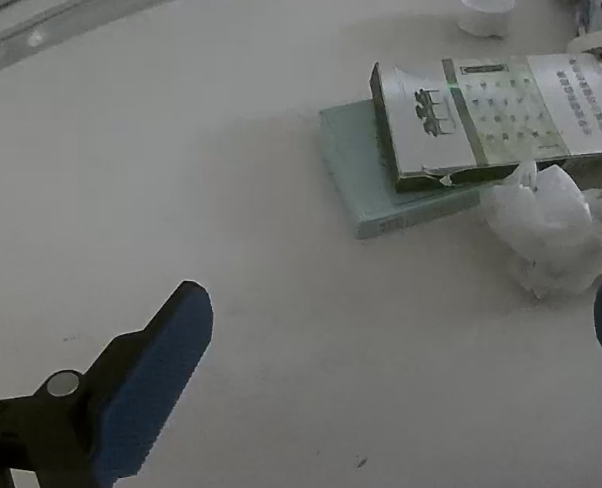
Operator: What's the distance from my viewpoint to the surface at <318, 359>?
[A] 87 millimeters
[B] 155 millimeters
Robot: [B] 155 millimeters
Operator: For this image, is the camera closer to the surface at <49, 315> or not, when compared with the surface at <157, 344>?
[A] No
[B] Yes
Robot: [A] No
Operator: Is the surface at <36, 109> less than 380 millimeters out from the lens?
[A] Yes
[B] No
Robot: [A] Yes
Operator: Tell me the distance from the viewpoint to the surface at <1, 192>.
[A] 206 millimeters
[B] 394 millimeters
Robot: [A] 206 millimeters
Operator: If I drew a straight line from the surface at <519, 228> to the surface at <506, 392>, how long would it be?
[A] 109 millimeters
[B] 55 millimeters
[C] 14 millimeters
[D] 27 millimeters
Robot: [B] 55 millimeters
